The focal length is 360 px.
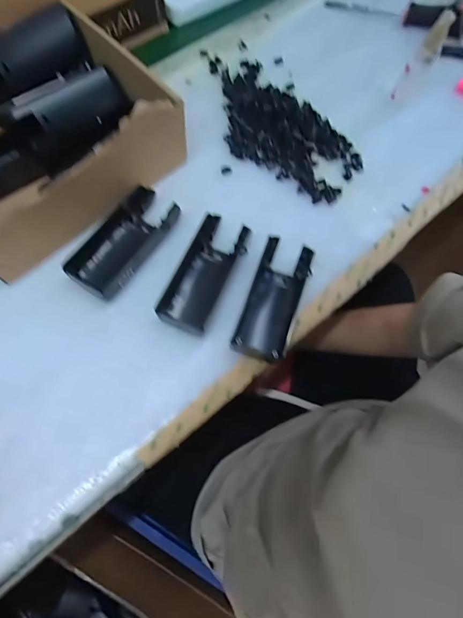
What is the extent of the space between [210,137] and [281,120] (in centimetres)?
7.6

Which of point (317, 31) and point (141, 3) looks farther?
point (317, 31)

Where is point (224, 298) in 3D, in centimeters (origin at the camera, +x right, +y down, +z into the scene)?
(-0.6, -0.9, 31.1)

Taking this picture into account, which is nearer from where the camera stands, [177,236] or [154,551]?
[177,236]

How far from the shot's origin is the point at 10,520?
24.7 cm

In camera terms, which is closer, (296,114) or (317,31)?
(296,114)

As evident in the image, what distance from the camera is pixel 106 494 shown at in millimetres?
265

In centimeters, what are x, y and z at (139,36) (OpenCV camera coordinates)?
(-10.9, -32.2, 42.1)

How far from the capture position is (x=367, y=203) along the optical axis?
358 millimetres

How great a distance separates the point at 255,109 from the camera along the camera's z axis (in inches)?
14.94

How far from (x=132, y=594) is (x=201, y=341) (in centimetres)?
41.3

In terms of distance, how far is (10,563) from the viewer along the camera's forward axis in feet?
0.80

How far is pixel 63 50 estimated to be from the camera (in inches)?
13.39

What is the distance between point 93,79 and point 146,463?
349mm

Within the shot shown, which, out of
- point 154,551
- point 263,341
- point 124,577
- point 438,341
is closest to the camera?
point 263,341

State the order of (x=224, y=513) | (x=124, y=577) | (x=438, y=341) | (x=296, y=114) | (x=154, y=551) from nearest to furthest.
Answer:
1. (x=438, y=341)
2. (x=296, y=114)
3. (x=224, y=513)
4. (x=124, y=577)
5. (x=154, y=551)

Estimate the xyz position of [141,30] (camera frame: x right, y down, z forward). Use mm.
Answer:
(-106, -327, 418)

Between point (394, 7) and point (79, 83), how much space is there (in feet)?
1.32

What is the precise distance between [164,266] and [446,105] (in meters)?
0.38

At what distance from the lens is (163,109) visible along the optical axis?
0.28 meters

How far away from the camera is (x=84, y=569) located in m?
0.47

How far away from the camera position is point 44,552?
0.823 ft

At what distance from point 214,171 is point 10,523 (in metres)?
0.34
